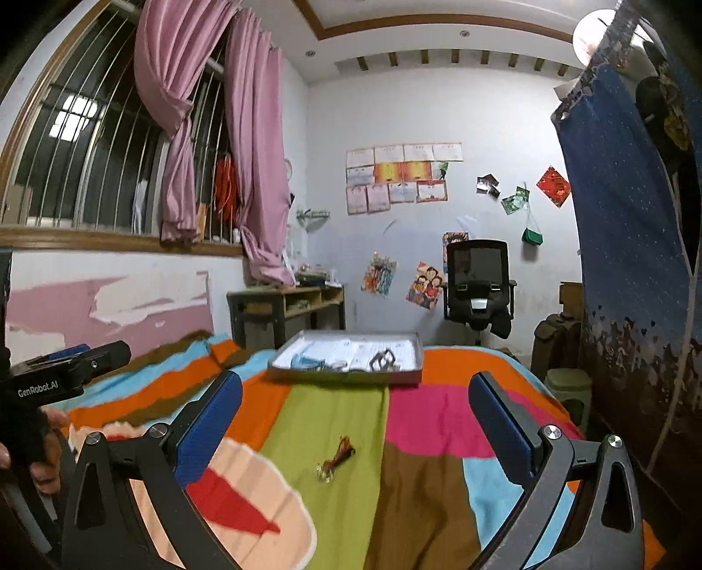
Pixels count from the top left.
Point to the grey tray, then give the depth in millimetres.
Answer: (x=346, y=375), 541 millimeters
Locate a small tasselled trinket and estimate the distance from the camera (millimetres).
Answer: (x=334, y=461), 380 millimeters
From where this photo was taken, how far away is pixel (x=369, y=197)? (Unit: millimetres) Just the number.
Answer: 2464
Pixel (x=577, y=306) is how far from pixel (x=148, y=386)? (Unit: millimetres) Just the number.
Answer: 2093
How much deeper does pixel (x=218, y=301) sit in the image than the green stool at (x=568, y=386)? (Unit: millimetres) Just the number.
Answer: 610
